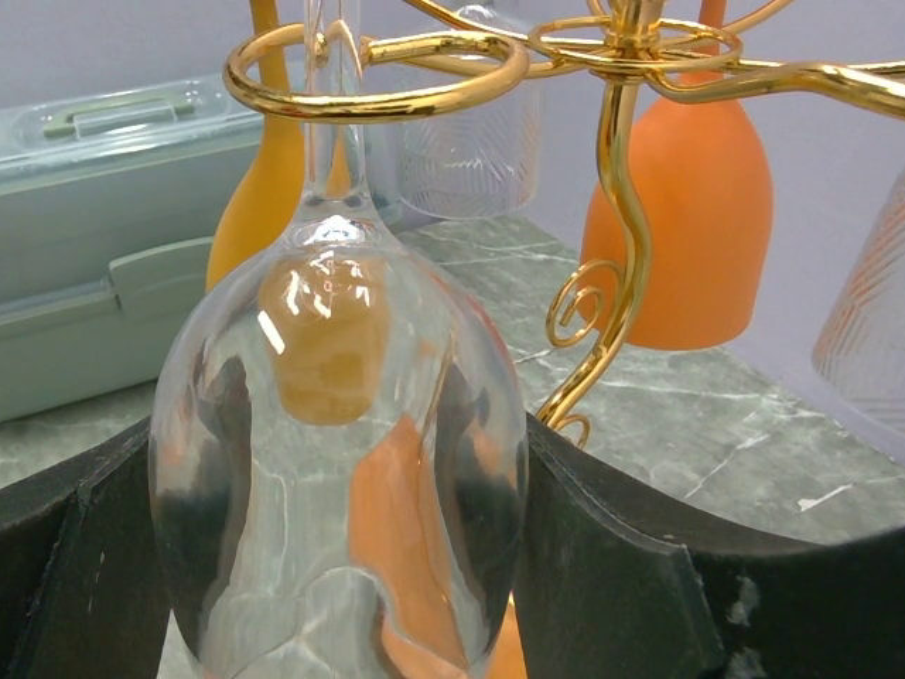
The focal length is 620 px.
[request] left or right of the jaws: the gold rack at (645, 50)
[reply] Right.
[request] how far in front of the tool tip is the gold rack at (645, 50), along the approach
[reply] That'd be 0.087 m.
